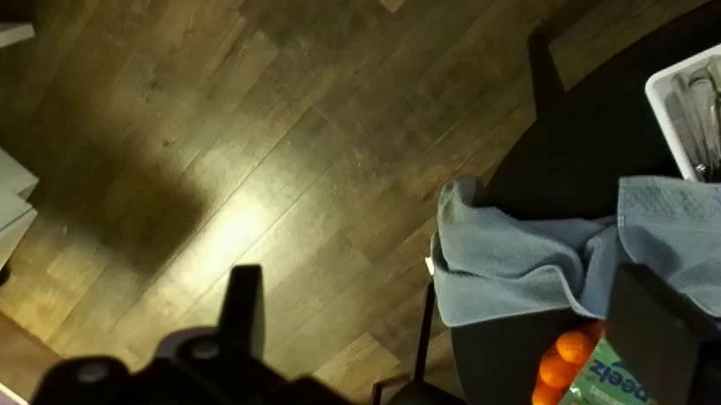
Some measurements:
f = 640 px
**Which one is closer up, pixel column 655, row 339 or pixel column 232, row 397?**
pixel column 232, row 397

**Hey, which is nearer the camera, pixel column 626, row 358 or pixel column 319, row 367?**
pixel column 626, row 358

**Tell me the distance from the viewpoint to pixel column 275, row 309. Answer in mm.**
1955

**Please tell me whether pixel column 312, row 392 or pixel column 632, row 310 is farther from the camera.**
pixel column 632, row 310

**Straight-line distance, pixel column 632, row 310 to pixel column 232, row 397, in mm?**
100

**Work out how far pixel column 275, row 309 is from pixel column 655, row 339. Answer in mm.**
1866

